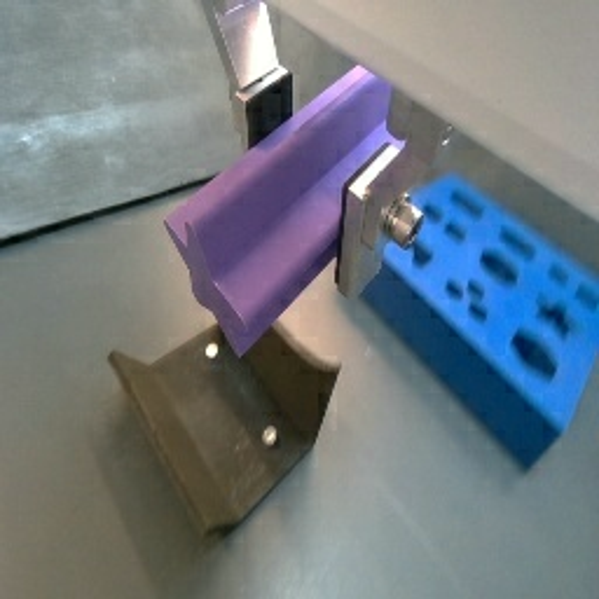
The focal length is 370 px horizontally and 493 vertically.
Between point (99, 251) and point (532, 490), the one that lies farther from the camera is point (99, 251).
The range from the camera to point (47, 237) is 14 inches.
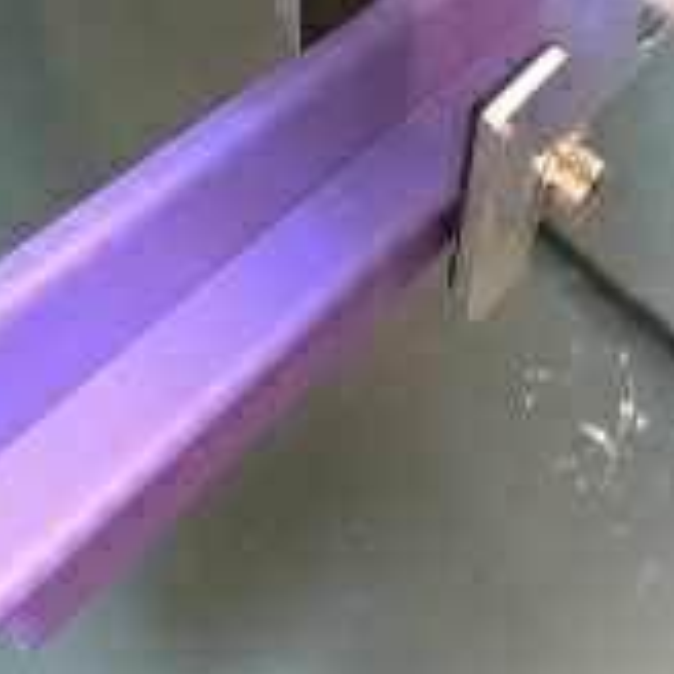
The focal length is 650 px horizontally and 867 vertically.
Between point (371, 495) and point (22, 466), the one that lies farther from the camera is point (371, 495).
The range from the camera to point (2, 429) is 4 inches.
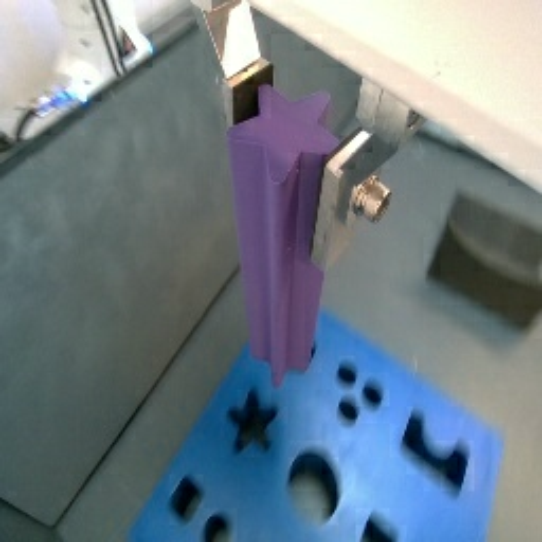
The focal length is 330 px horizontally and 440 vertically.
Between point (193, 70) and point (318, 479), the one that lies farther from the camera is point (193, 70).
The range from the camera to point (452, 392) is 14 inches.
